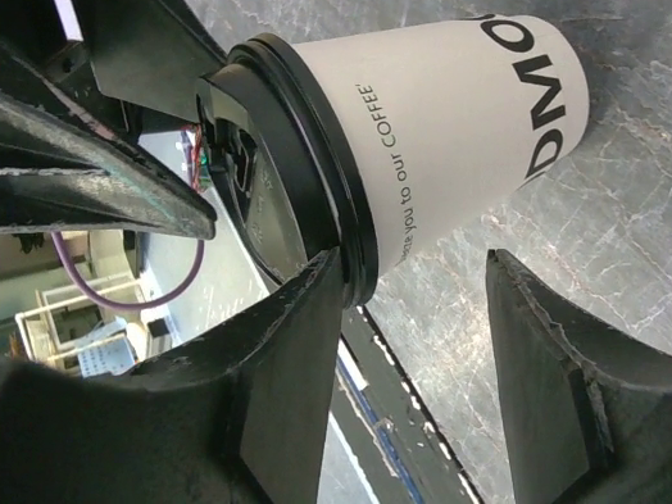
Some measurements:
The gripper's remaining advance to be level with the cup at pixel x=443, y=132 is 3.5 centimeters.
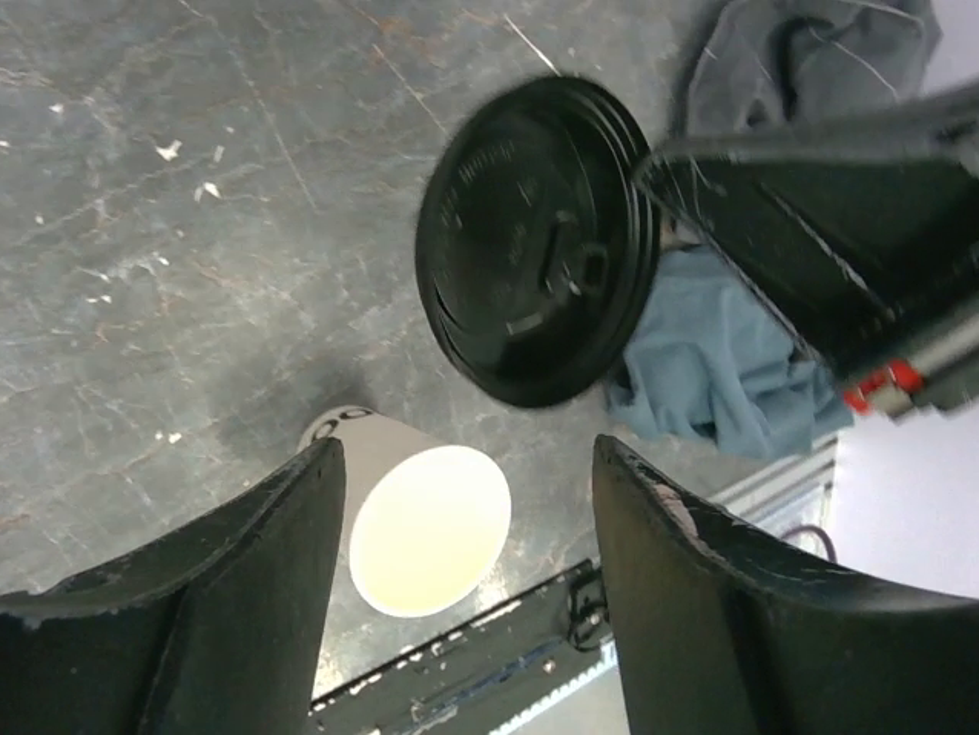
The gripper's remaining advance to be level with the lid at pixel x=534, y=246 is 7.0 centimeters.
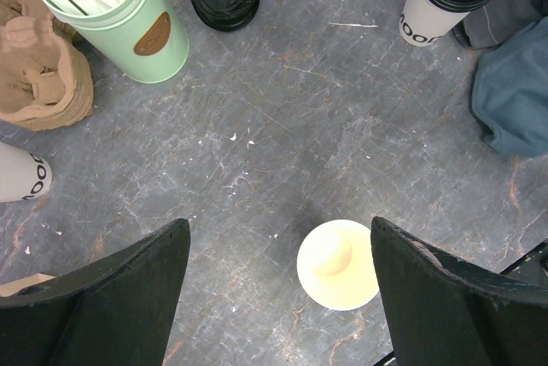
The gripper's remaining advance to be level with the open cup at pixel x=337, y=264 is 9.1 centimeters.
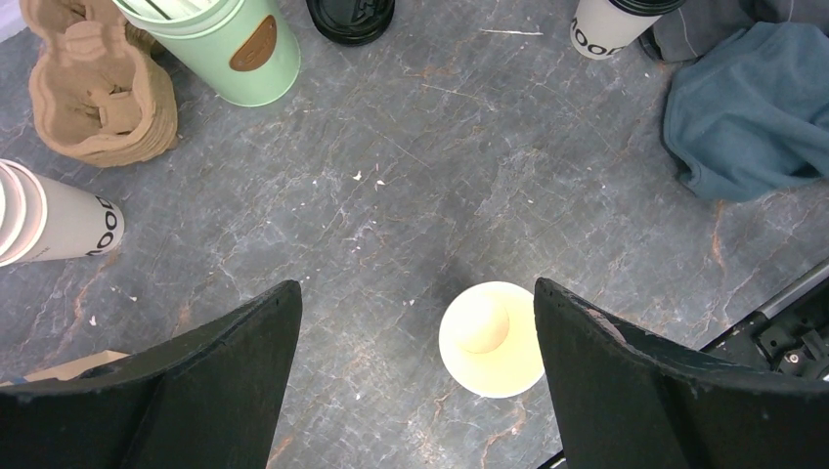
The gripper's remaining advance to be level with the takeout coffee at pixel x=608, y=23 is 31.5 centimeters.
